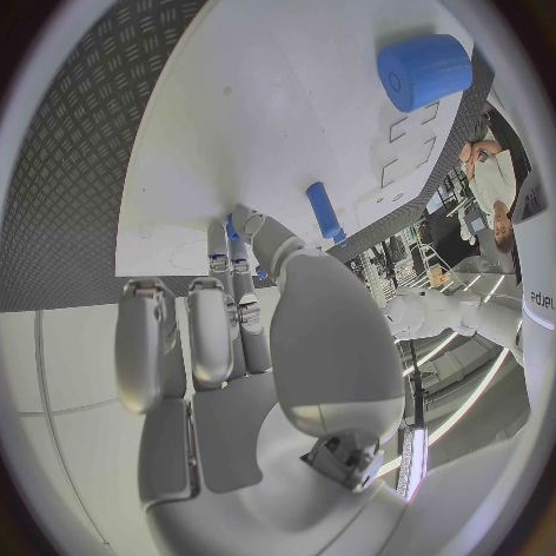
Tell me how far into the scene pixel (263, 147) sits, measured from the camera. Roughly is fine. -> About 9 cm.
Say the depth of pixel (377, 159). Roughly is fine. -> Roughly 12 cm.
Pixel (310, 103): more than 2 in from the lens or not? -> yes
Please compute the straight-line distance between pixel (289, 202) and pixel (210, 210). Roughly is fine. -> Close to 7 cm.
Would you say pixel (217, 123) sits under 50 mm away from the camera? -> no
